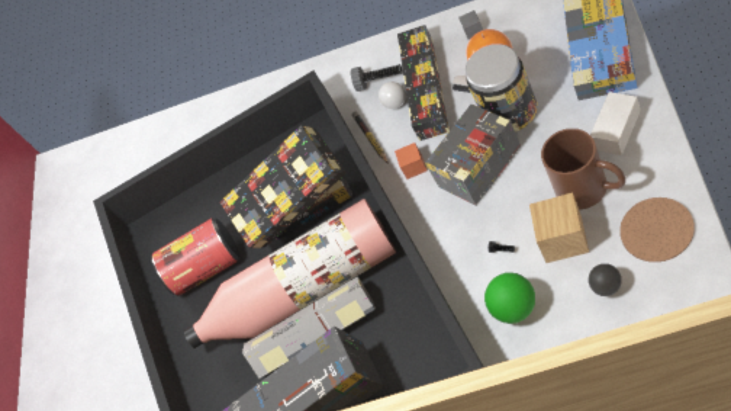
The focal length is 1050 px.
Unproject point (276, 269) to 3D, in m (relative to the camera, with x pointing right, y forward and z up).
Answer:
(-0.121, 1.450, -0.087)

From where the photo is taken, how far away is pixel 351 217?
4.759ft

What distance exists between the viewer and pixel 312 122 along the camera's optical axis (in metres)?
1.690

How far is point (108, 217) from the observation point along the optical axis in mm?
1644

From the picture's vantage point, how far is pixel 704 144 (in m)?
2.430

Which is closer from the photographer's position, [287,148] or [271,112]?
[287,148]

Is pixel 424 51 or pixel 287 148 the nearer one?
pixel 287 148

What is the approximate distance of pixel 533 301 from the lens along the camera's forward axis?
1.343 meters

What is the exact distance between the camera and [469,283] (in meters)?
1.434

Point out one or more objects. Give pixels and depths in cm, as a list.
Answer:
- bottle (295,276): 144.3 cm
- ball (392,95): 161.4 cm
- box (615,122): 144.4 cm

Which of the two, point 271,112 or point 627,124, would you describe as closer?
point 627,124

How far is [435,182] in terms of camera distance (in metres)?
1.526

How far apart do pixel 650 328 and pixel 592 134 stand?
1.786ft

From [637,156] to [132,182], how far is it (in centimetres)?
77.1

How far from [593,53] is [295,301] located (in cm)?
56.1

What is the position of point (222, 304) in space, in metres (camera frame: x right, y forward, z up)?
(-0.195, 1.456, -0.135)

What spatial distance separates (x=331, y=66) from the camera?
1.746 m

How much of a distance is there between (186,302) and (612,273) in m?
0.642
